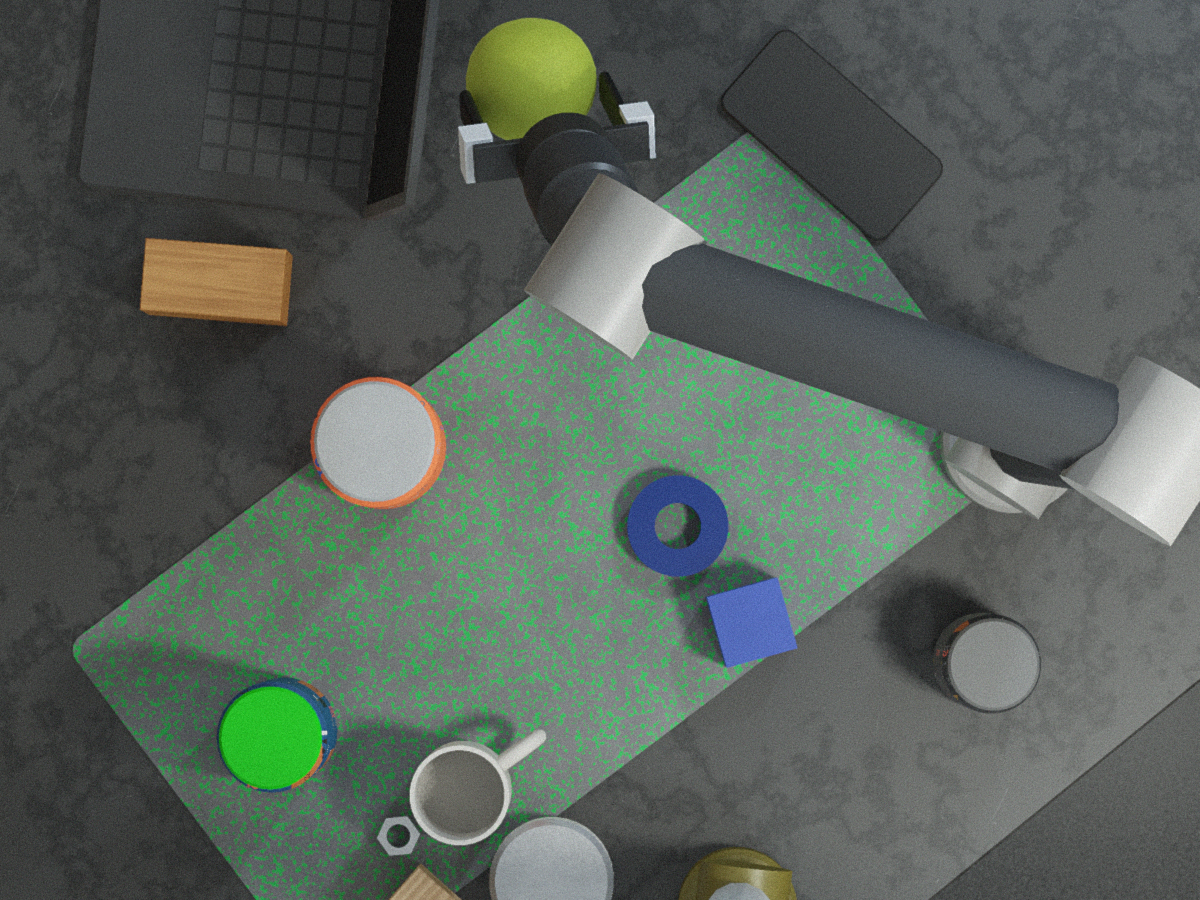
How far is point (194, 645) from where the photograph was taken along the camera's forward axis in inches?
126.45

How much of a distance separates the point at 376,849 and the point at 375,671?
12.3 cm

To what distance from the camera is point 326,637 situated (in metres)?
3.212

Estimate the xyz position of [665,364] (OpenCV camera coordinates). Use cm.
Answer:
(4.5, -5.9, 321.6)

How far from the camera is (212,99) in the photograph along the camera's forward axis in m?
3.210

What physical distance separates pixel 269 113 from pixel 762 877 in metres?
0.628

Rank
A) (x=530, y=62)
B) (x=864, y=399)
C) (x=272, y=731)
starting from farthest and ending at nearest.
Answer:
1. (x=272, y=731)
2. (x=530, y=62)
3. (x=864, y=399)

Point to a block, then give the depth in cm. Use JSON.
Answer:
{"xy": [216, 282], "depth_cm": 315.0}

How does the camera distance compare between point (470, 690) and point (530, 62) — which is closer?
point (530, 62)

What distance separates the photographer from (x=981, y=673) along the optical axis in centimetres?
310.4

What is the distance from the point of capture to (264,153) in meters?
3.210

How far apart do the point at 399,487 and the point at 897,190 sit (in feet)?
1.370

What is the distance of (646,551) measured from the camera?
3.194 metres

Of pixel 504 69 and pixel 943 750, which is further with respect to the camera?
pixel 943 750

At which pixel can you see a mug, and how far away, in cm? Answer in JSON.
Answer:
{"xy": [466, 789], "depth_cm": 320.5}

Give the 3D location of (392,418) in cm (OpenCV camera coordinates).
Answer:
(-13.7, -2.1, 307.9)

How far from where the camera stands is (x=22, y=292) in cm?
322.0

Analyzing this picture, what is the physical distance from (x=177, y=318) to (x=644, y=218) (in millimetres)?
645

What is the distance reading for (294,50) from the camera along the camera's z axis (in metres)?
3.212
